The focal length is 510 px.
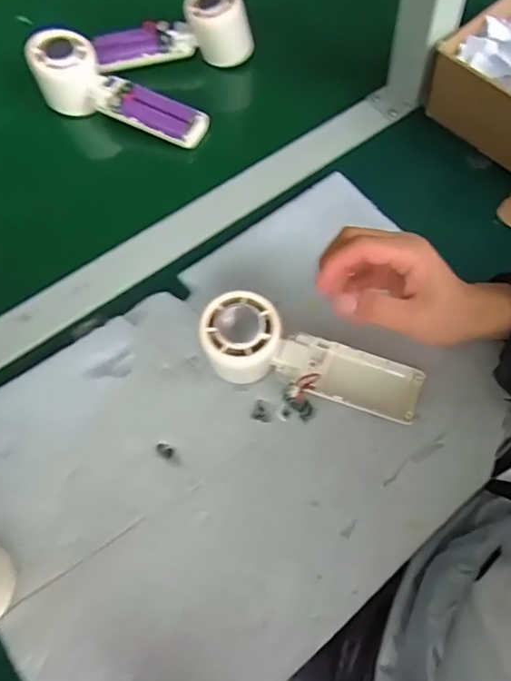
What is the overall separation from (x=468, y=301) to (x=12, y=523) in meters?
0.344

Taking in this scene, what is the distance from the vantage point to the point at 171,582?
34.6cm

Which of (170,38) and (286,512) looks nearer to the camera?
(286,512)

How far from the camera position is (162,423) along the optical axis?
39.6cm

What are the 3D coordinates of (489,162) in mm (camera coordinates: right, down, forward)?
(226, -172, 467)

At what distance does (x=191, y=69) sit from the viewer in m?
0.561

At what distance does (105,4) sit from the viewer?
0.681 metres

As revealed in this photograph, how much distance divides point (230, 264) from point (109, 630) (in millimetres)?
275

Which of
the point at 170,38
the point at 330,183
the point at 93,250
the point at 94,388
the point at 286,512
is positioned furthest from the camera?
the point at 93,250

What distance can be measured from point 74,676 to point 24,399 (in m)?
0.188

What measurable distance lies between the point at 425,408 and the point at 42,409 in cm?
28.3

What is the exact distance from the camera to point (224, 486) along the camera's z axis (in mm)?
370

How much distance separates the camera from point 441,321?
1.093ft

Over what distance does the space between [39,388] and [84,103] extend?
286 millimetres

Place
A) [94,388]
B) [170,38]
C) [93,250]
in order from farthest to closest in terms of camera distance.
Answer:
[93,250]
[170,38]
[94,388]

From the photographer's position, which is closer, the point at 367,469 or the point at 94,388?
the point at 367,469

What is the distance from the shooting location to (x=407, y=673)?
392 millimetres

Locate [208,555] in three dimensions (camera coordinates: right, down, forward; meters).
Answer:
(-0.029, 0.142, 0.348)

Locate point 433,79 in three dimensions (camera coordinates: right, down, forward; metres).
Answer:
(0.170, -0.248, 0.466)

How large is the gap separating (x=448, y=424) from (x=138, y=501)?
0.229 metres

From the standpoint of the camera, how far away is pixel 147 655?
1.091ft

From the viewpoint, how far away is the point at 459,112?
46.0 cm

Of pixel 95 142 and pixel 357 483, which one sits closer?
pixel 357 483
